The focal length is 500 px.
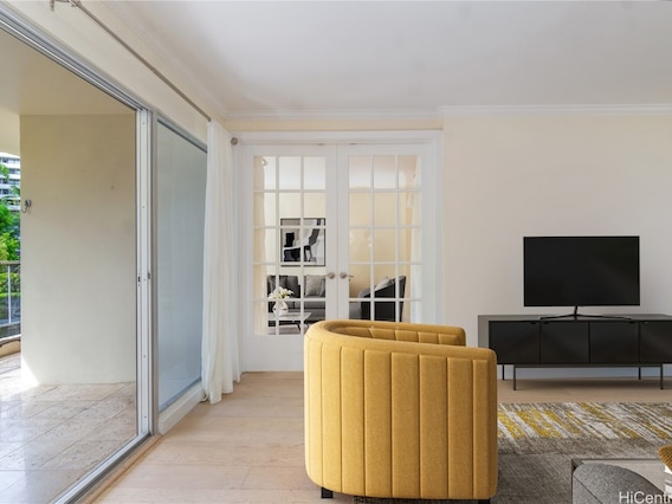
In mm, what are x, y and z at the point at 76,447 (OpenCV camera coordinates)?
(-1482, 1118, 2853)

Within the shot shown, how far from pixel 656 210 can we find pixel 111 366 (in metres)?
4.86

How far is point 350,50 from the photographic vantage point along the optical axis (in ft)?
10.8

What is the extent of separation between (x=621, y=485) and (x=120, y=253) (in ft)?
10.5

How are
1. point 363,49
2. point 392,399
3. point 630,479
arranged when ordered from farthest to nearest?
1. point 363,49
2. point 392,399
3. point 630,479

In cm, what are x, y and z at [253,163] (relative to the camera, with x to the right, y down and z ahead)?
(-82, -88, 499)

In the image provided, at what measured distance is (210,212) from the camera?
12.9 ft

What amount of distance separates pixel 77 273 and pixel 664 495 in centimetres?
339

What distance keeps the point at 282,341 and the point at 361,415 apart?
2.90 metres

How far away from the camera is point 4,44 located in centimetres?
228

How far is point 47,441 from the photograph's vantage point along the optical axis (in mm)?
2769

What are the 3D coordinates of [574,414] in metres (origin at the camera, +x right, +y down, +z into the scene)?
(1.72, 1.17, 3.59)

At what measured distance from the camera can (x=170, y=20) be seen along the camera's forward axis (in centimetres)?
289

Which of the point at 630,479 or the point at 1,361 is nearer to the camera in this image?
the point at 630,479

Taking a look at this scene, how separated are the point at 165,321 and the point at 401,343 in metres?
1.99

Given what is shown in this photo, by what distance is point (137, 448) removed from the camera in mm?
2973

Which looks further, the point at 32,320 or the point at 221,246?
the point at 221,246

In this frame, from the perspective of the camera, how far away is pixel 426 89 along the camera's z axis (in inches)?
161

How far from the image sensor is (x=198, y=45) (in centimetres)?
325

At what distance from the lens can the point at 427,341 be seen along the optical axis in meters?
2.85

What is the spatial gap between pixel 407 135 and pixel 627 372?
3.03 meters

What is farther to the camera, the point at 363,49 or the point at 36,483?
the point at 363,49

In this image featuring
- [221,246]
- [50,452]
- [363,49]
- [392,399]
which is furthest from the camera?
[221,246]
